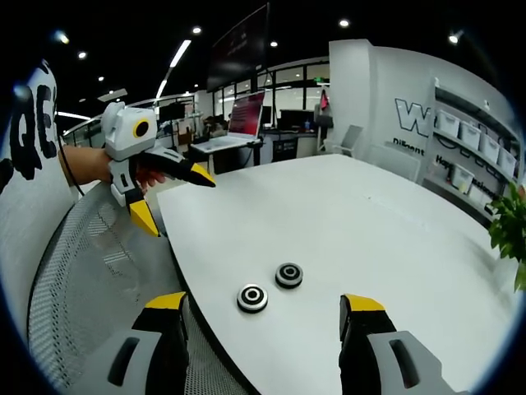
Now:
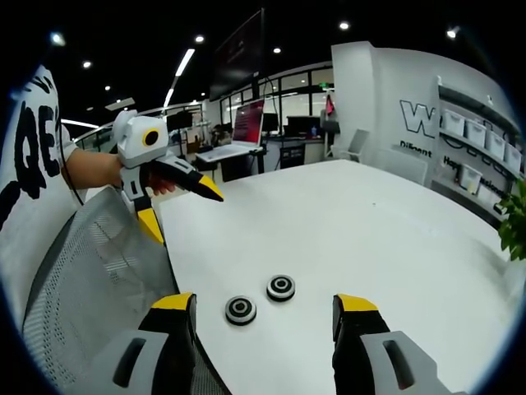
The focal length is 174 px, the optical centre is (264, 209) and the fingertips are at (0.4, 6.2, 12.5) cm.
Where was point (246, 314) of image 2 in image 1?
[259, 302]
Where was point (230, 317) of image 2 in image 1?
[242, 304]
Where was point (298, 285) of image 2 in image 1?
[304, 273]
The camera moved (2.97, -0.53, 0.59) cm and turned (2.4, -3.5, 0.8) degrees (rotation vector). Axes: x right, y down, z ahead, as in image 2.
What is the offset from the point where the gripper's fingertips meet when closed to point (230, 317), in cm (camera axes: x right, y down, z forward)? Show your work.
In image 1: (242, 304)
Lens distortion: too large to triangulate
Depth ≈ 19.1 cm
Right of the camera ≈ -4.4 cm
Down from the camera ≈ 13.9 cm
From the fingertips = (right, down, depth) - fingertips = (-4.4, 13.9, 19.1) - (0.4, 6.2, 12.5) = (-4.8, 7.7, 6.6) cm
Between the fingers? no
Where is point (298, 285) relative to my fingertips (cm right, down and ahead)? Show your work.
In image 1: (304, 273)
Lens distortion: small
Corrected for the turn = (304, 273) rotated by (-2.4, 3.5, -0.8) degrees = (317, 282)
Disparity in x = 317 - 298 = 19 px
Pixels from centre = 317 - 264 = 53 px
Depth = (focal length * move right - pixels from centre * move ahead) / disparity = (174 * 2.97 - 53 * 0.59) / 19 = (516.78 - 31.27) / 19 = 485.51 / 19 = 25.6 cm
Right of the camera ≈ 5.4 cm
Down from the camera ≈ 12.3 cm
From the fingertips = (right, down, depth) - fingertips = (5.4, 12.3, 25.6) - (0.4, 6.2, 12.5) = (5.0, 6.1, 13.1) cm
Between the fingers? no
